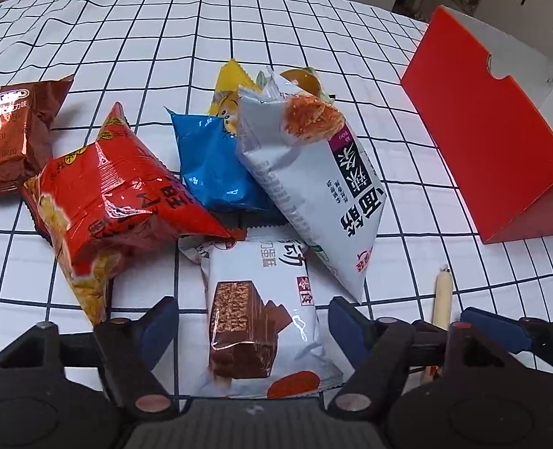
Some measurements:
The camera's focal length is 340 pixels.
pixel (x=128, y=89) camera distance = 25 centimeters
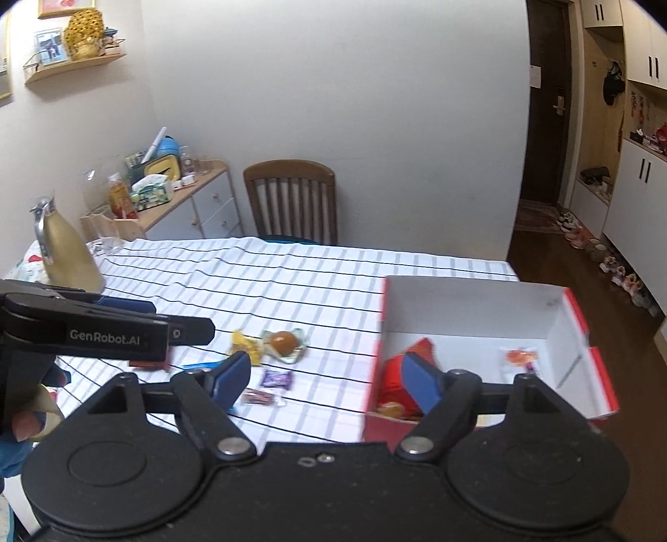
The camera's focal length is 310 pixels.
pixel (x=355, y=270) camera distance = 59 centimeters
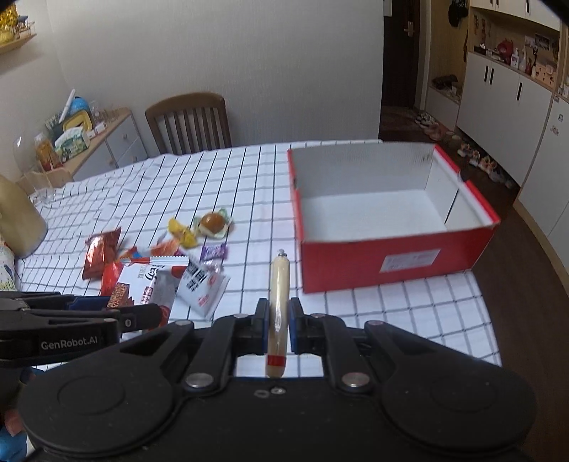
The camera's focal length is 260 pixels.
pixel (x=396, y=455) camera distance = 3 centimeters
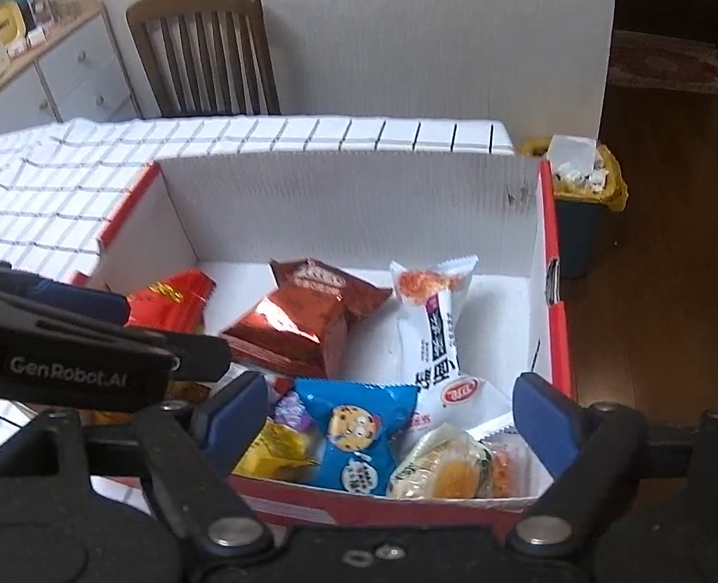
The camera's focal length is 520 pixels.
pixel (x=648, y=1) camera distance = 202 centimeters
